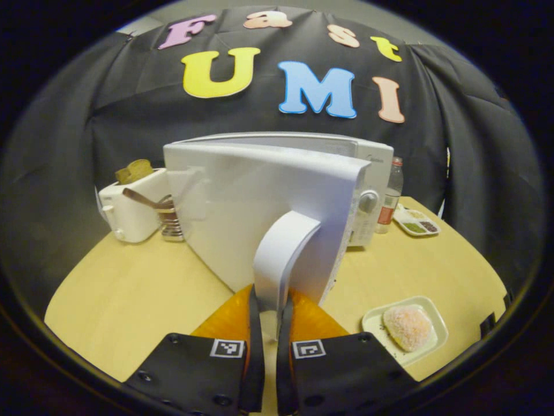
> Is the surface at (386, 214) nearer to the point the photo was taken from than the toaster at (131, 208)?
no
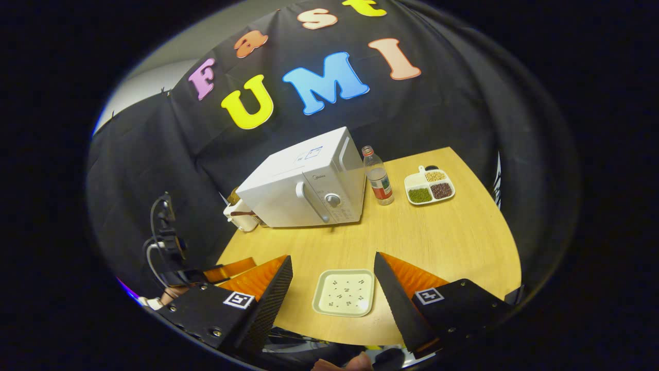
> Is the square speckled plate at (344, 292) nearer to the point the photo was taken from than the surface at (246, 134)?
yes
